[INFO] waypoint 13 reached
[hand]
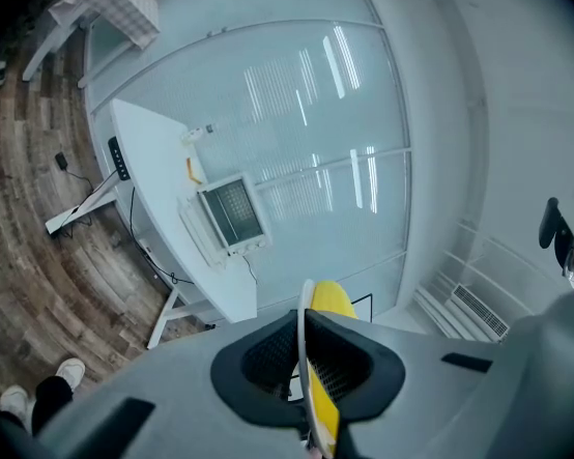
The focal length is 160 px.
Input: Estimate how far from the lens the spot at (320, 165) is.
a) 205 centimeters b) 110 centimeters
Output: b) 110 centimeters
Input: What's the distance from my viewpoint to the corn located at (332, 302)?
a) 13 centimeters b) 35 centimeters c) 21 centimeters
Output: a) 13 centimeters
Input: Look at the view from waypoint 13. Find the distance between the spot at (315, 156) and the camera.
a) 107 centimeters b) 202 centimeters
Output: a) 107 centimeters
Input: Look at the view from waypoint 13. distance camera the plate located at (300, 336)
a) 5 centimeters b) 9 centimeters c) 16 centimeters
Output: b) 9 centimeters
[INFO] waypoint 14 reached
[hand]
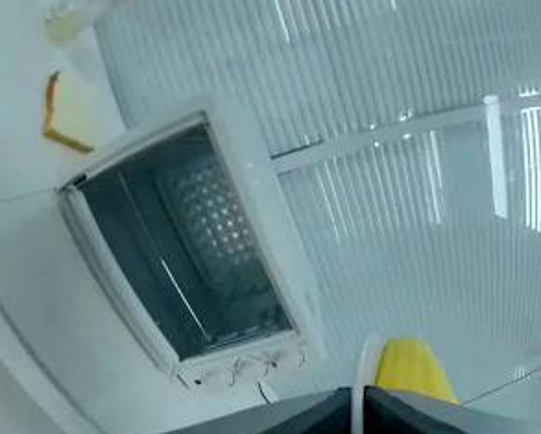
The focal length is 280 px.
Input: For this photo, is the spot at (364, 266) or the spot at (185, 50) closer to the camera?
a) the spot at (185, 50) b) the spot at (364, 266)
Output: a) the spot at (185, 50)
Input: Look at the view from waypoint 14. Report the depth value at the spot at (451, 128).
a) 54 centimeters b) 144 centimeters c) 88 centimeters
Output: a) 54 centimeters
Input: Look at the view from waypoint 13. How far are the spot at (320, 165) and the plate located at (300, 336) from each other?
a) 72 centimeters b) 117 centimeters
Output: b) 117 centimeters
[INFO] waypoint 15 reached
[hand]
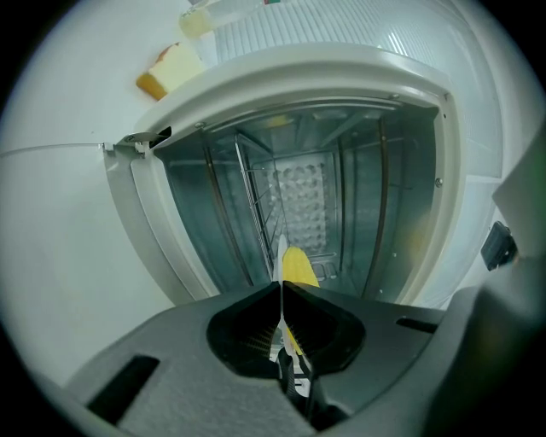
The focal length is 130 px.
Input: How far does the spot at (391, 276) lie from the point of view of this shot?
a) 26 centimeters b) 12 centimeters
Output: b) 12 centimeters
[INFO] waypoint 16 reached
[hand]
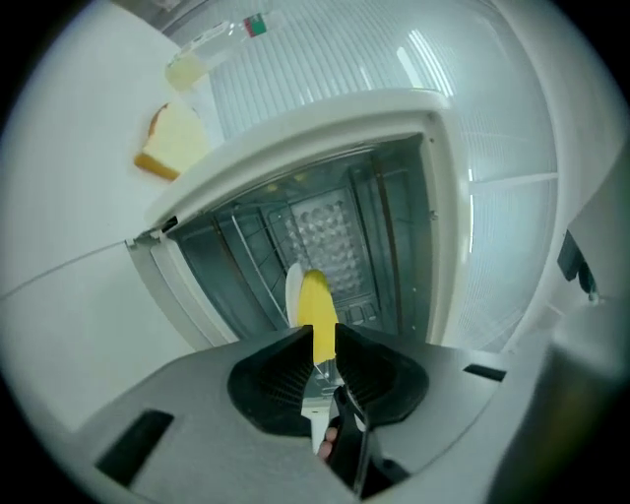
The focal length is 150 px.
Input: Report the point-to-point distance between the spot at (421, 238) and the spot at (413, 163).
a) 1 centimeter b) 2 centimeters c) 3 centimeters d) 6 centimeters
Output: d) 6 centimeters
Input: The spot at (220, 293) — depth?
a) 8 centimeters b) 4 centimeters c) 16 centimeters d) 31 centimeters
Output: c) 16 centimeters
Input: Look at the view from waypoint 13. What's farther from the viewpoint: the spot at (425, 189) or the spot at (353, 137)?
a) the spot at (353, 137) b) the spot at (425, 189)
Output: b) the spot at (425, 189)
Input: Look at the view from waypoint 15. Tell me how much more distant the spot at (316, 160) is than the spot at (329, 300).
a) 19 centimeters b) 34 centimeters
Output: a) 19 centimeters
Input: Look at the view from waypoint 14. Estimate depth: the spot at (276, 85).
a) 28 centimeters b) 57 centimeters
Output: b) 57 centimeters
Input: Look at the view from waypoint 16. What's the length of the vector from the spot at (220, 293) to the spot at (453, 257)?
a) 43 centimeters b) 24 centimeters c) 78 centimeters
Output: b) 24 centimeters
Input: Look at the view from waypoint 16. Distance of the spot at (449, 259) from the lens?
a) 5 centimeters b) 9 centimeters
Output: b) 9 centimeters
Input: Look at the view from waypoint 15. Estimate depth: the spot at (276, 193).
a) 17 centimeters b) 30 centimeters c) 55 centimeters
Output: b) 30 centimeters
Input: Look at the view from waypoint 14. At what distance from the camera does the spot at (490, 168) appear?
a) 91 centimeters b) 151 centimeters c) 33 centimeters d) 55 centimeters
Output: d) 55 centimeters
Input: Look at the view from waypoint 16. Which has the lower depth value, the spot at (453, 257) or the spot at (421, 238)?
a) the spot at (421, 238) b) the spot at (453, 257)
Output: b) the spot at (453, 257)
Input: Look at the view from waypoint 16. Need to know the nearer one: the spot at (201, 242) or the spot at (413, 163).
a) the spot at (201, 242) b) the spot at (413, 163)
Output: b) the spot at (413, 163)
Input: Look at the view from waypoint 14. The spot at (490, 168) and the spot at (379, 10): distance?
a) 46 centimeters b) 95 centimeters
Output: a) 46 centimeters
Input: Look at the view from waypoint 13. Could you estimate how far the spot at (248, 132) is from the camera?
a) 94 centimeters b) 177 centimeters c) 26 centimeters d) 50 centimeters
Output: a) 94 centimeters
